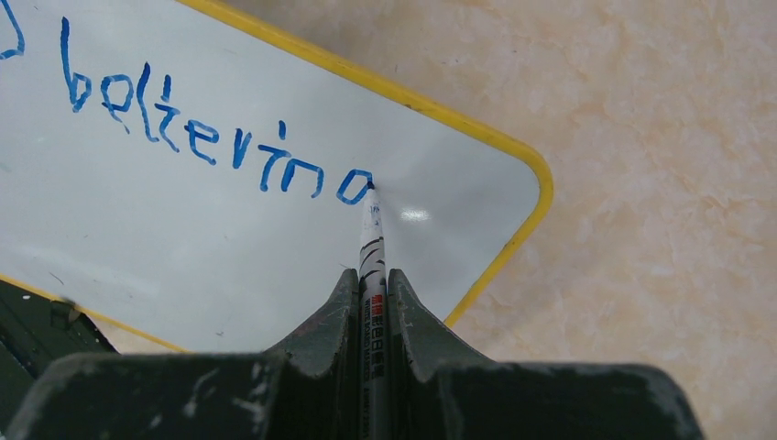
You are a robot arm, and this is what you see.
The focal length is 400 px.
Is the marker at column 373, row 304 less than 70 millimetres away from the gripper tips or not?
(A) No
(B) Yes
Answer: B
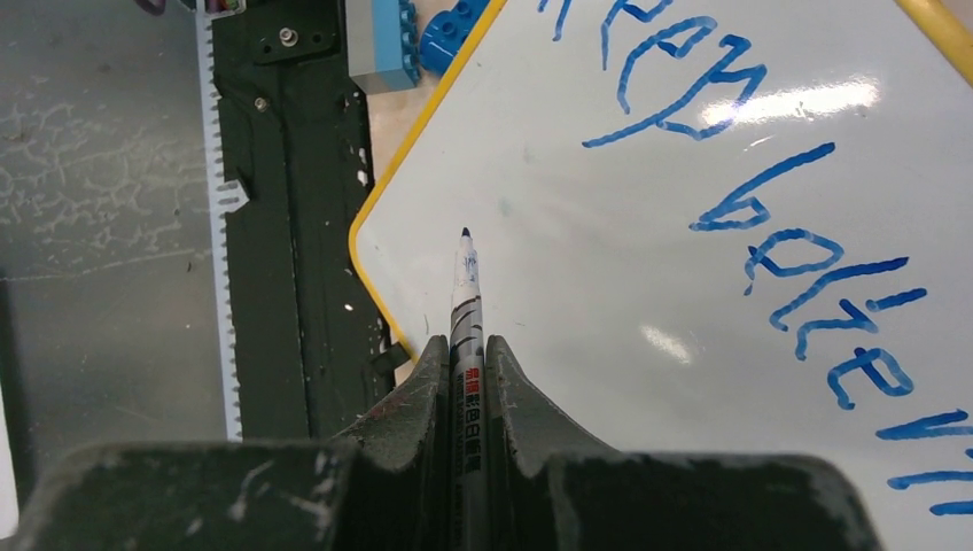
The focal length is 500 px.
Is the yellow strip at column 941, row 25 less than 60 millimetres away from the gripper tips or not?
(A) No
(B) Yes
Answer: A
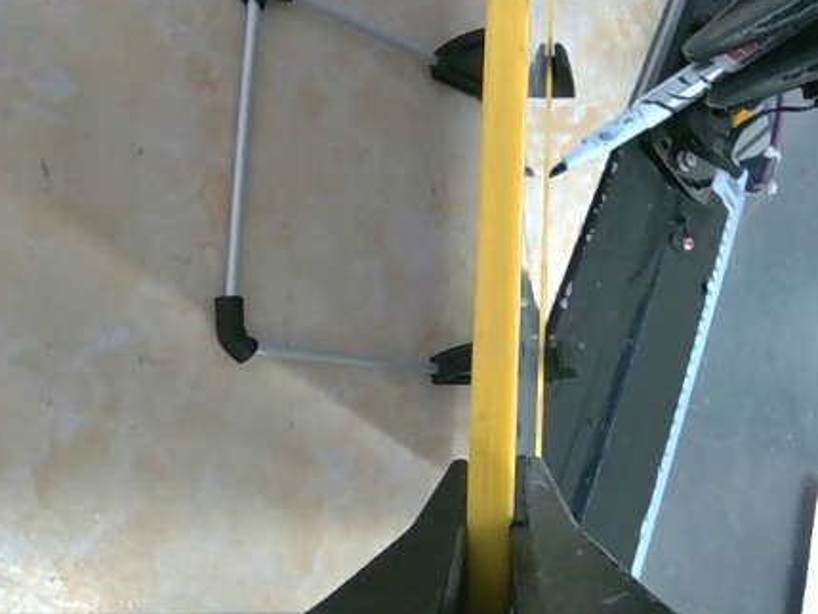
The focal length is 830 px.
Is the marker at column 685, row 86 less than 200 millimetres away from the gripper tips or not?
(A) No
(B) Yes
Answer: B
